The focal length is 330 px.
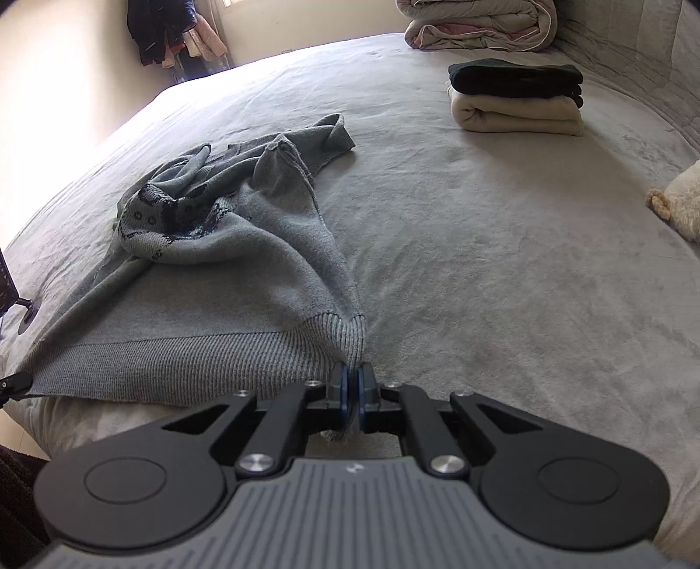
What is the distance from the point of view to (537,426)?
2.58 inches

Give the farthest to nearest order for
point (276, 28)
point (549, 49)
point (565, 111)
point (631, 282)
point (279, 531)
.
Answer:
point (276, 28), point (549, 49), point (565, 111), point (631, 282), point (279, 531)

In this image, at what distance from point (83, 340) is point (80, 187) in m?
0.830

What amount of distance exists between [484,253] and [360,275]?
97 millimetres

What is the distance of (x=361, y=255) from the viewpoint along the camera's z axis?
0.845 ft

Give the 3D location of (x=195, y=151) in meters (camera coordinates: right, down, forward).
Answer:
(-0.267, -0.238, 0.474)

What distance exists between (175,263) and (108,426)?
6.11 inches

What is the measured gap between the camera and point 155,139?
2.342 ft

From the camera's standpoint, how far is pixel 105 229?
427 millimetres

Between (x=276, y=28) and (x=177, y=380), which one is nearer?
(x=177, y=380)

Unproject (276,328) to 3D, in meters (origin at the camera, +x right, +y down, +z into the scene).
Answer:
(-0.046, 0.023, 0.195)

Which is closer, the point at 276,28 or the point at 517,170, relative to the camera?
the point at 517,170

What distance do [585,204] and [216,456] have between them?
33.5cm

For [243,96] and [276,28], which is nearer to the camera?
[243,96]

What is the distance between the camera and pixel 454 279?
0.740 ft

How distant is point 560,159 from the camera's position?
29.8cm

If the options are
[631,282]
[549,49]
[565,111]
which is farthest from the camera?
[549,49]

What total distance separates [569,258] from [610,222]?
79mm

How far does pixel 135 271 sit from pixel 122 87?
94.72 inches

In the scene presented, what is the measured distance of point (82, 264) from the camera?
0.374 meters

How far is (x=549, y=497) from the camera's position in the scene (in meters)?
0.042

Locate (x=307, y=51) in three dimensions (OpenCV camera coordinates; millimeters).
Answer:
(-187, -990, 1079)

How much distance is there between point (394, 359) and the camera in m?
0.197
